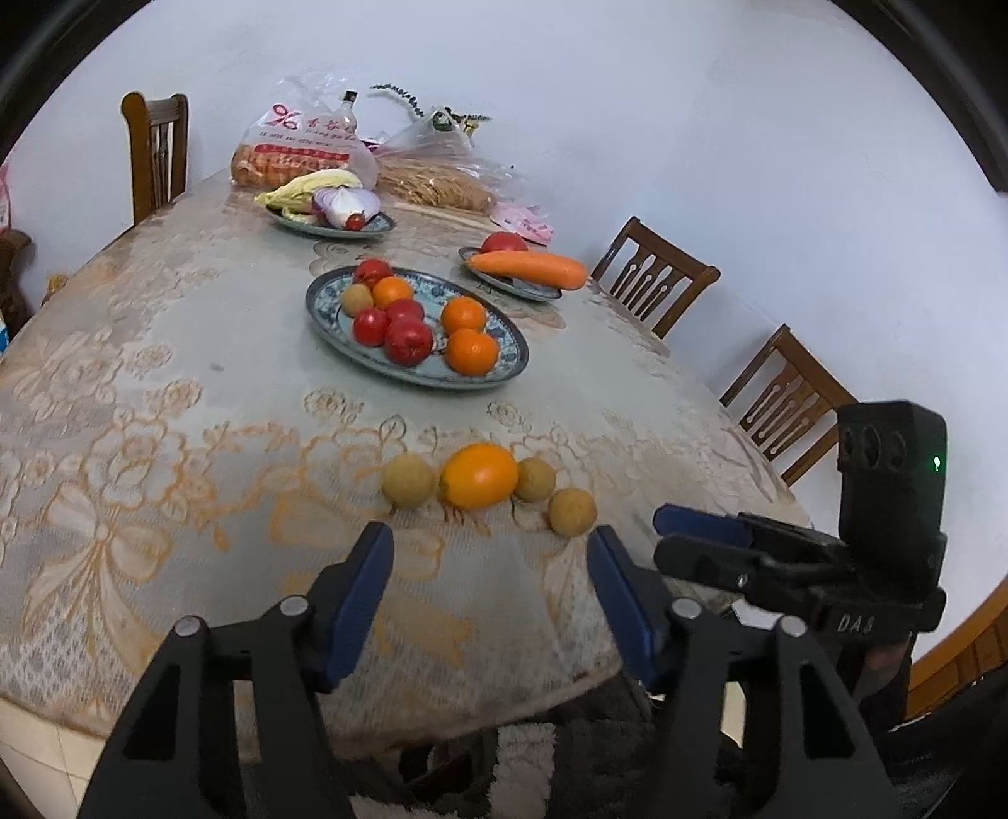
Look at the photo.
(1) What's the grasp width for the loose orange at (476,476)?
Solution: 38 millimetres
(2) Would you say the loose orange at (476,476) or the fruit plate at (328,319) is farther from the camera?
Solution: the fruit plate
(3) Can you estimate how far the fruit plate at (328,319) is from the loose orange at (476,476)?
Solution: 161 millimetres
